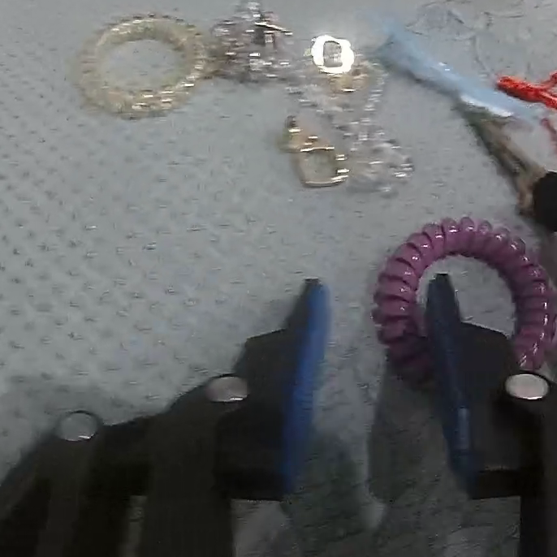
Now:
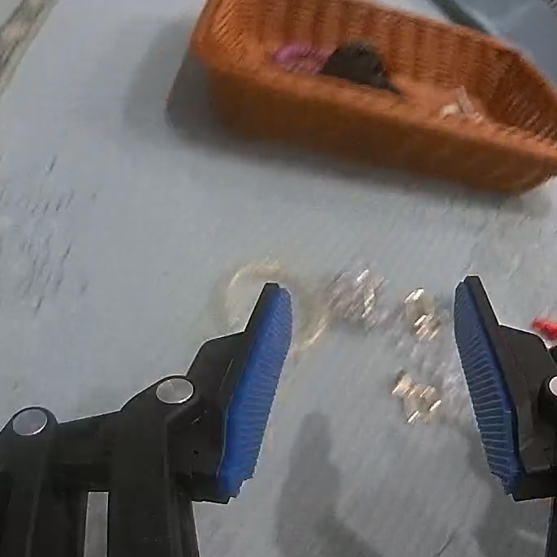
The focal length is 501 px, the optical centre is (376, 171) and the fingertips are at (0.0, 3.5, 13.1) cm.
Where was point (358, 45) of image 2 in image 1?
out of view
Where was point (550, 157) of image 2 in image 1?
out of view
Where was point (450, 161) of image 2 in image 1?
out of view
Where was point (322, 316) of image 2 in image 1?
[198, 63]
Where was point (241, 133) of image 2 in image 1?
out of view
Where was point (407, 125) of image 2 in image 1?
out of view
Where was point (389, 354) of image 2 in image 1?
[284, 107]
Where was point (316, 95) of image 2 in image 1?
out of view
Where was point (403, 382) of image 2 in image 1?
[296, 133]
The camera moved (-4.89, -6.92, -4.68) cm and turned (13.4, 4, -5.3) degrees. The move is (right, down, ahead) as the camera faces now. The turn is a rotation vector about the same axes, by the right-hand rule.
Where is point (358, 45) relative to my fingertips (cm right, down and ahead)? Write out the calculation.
Same point in image 1: out of view, so can't triangulate
Depth by eye ≈ 32.1 cm
Right of the camera = (x − centre x) × depth / focal length = (358 − 376) × 32.1 / 501 = -1.2 cm
Down from the camera = (y − centre y) × depth / focal length = (45 − 171) × 32.1 / 501 = -8.1 cm
From the fingertips = (right, down, depth) − fingertips = (-1.2, -8.1, 32.1) − (0.0, 3.5, 13.1) = (-1.2, -11.6, 19.0) cm
Between the fingers? no
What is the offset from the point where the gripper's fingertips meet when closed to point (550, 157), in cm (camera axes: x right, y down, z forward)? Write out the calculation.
Same point in image 1: out of view, so can't triangulate
Depth by eye ≈ 31.2 cm
Right of the camera ≈ 11.3 cm
Down from the camera ≈ -0.9 cm
From the fingertips = (right, down, depth) − fingertips = (11.3, -0.9, 31.2) − (0.0, 3.5, 13.1) = (11.3, -4.4, 18.1) cm
Between the fingers? no
